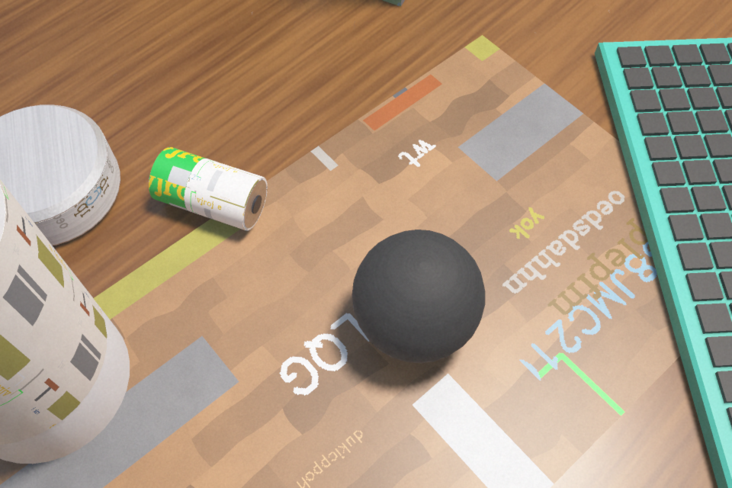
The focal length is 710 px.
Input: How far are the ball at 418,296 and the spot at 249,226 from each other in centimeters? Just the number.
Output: 13.1
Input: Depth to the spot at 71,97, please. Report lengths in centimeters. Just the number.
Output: 47.8
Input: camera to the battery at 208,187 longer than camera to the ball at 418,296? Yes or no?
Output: Yes.
